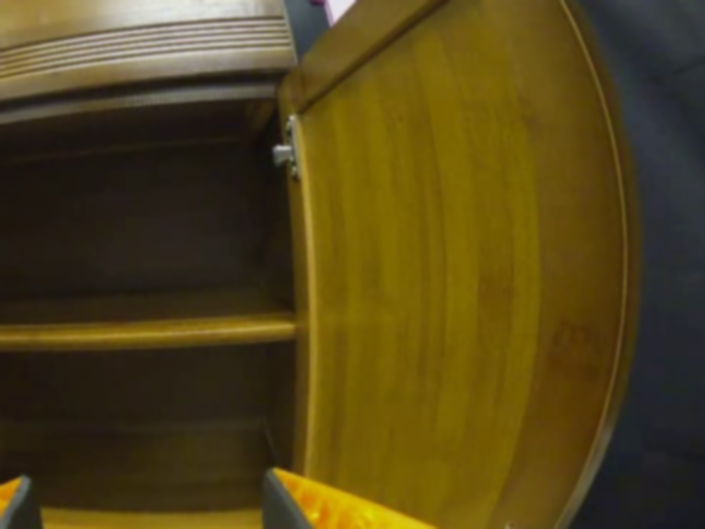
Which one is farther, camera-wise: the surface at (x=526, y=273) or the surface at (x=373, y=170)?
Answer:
surface at (x=373, y=170)
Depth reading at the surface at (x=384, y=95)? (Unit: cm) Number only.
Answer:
21.8
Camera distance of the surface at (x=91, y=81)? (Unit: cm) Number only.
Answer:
32.5
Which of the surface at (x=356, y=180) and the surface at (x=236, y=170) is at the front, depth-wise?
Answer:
surface at (x=356, y=180)
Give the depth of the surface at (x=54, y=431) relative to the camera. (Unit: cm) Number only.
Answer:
65.8
